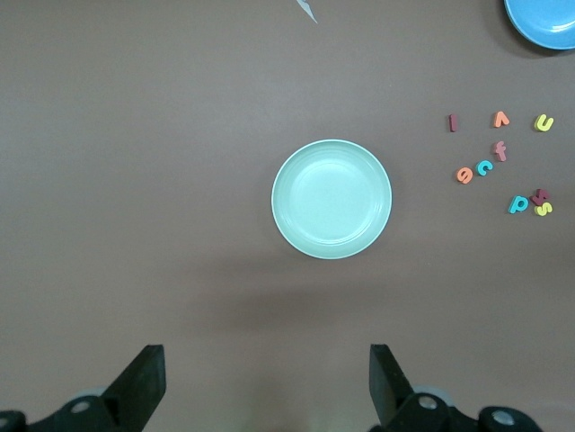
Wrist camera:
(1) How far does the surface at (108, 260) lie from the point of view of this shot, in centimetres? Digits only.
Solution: 61.2
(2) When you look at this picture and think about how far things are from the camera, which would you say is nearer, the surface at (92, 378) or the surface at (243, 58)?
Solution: surface at (243, 58)
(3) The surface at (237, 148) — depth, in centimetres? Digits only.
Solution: 58.3
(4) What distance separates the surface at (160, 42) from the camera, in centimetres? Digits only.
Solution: 55.8
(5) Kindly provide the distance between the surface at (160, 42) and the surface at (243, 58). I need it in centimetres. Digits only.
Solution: 13.7
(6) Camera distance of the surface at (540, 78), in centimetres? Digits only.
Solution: 56.6
